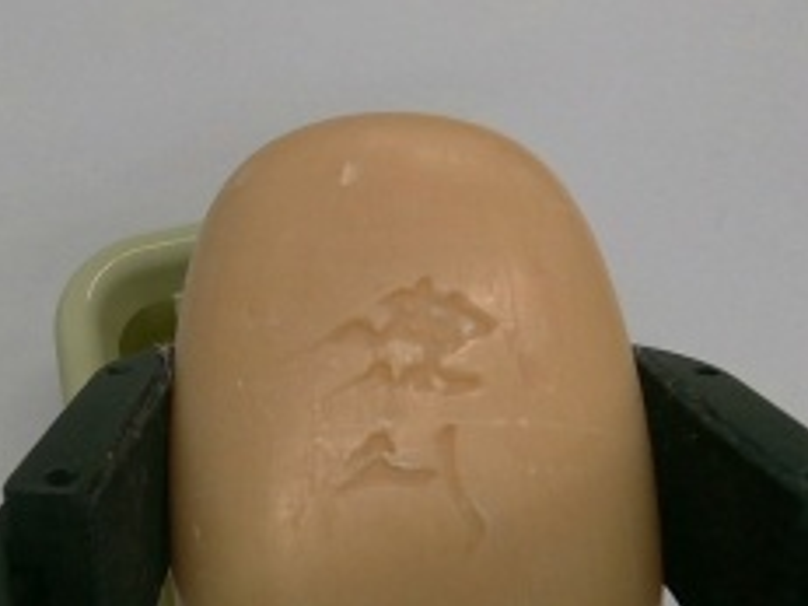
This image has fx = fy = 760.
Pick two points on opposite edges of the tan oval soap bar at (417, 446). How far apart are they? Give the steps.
Real size ≈ 5.0 cm
Edge pixels: (173, 446), (645, 446)
Size in the image = 645 - 173 = 472 px
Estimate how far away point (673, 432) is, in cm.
8.3
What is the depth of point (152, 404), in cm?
8.3
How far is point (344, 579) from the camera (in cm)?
7.1
